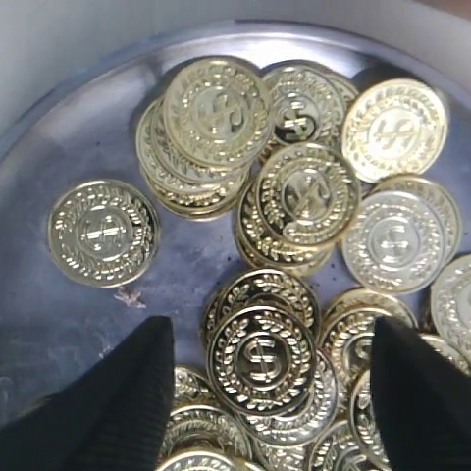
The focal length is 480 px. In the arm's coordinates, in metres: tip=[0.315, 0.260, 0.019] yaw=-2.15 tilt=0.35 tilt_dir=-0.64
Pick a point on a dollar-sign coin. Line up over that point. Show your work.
Dollar-sign coin: at (263, 360)
Spot straight below the gripper: (271, 322)
Offset right in the image ≈ -0.002 m
Offset up in the image ≈ -0.012 m
Image right, in the arm's axes = (cos(yaw), sin(yaw)) = (cos(-2.15), sin(-2.15)) = (-0.547, -0.837)
Image up, in the arm's axes = (-sin(yaw), cos(yaw)) = (0.837, -0.547)
Move = offset right × image right + offset up × image up = -0.002 × (-0.547, -0.837) + (-0.012) × (0.837, -0.547) = (-0.009, 0.008) m
Target = tip + move = (0.315, 0.260) + (-0.009, 0.008) = (0.306, 0.268) m
Length of the move = √((-0.009)² + 0.008²) = 0.012 m
Lined up before moving (within 0.02 m)? 0.012 < 0.02, so yes
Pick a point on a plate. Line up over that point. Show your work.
Plate: at (26, 295)
Spot straight below the gripper: (271, 322)
Offset right in the image ≈ -0.076 m
Offset up in the image ≈ 0.008 m
Image right, in the arm's axes = (cos(yaw), sin(yaw)) = (cos(-2.15), sin(-2.15)) = (-0.547, -0.837)
Image up, in the arm's axes = (-sin(yaw), cos(yaw)) = (0.837, -0.547)
Move = offset right × image right + offset up × image up = -0.076 × (-0.547, -0.837) + 0.008 × (0.837, -0.547) = (0.048, 0.059) m
Target = tip + move = (0.315, 0.260) + (0.048, 0.059) = (0.363, 0.319) m
Length of the move = √(0.048² + 0.059²) = 0.076 m
Lined up before moving (within 0.02 m)? 0.076 ≥ 0.02, so no
